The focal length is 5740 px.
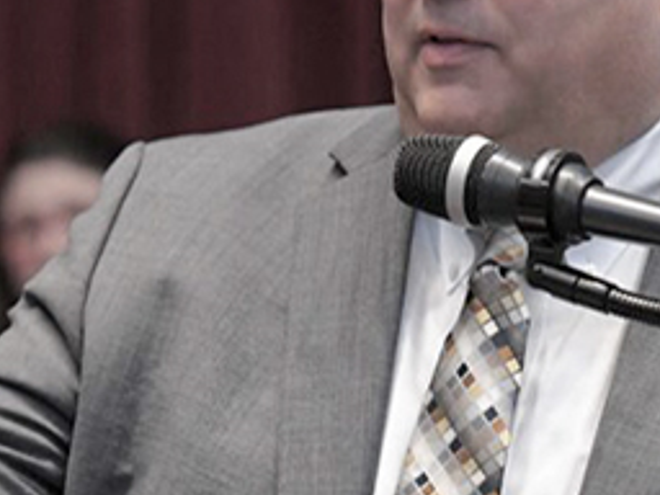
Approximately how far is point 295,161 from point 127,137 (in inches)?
184

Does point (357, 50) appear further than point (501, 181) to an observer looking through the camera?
Yes

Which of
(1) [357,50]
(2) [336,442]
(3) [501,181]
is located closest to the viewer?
(3) [501,181]

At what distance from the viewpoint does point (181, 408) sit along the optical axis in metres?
4.29

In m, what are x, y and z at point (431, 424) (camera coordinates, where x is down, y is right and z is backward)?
(0.13, 0.08, -4.28)

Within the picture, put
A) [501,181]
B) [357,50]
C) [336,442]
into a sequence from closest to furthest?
[501,181] < [336,442] < [357,50]

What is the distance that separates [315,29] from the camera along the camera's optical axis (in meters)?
9.64

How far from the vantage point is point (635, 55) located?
4.49 metres

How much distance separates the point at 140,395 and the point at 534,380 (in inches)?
11.8

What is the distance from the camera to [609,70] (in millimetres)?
4447

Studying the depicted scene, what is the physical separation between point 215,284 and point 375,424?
236 millimetres

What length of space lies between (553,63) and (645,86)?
184 millimetres

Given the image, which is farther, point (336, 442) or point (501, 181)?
point (336, 442)

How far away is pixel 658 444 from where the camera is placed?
4.17m

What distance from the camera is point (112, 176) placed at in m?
4.65

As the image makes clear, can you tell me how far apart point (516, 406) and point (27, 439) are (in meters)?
0.37

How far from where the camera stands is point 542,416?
432cm

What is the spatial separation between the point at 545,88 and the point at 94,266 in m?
0.39

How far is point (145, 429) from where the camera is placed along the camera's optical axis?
169 inches

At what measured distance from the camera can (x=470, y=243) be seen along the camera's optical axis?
449cm

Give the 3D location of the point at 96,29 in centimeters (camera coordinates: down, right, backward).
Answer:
(-36, -38, -944)

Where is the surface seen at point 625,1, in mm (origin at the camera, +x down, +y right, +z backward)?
(-191, 229, -4447)

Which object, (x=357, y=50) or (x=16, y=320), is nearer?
(x=16, y=320)
